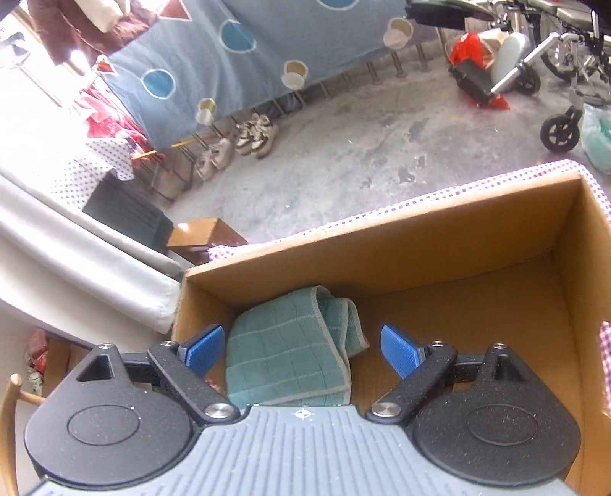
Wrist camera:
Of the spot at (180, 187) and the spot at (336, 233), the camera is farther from the spot at (180, 187).
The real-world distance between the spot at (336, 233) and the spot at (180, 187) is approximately 70.5 in.
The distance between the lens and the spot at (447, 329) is 9.6 in.
